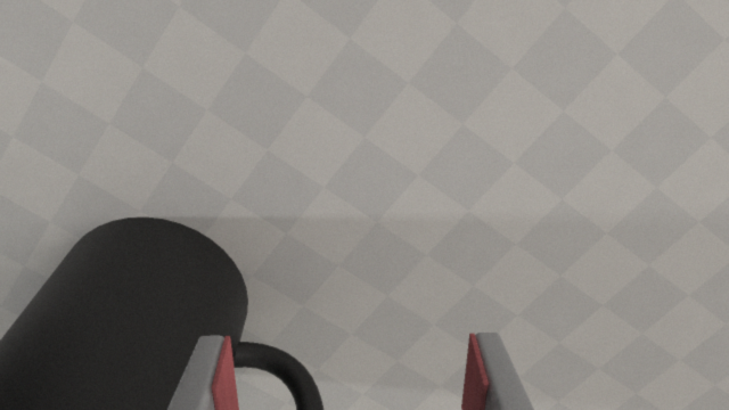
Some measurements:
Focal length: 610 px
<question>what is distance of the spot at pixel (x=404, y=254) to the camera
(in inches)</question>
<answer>9.8in</answer>
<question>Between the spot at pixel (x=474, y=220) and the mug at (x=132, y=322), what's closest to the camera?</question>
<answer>The mug at (x=132, y=322)</answer>
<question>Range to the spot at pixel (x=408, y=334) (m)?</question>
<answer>0.268m</answer>
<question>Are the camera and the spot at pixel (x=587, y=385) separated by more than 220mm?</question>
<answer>Yep</answer>
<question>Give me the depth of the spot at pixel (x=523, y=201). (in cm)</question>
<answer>23.7cm</answer>
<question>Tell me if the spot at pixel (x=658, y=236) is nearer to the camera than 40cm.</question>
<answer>Yep</answer>
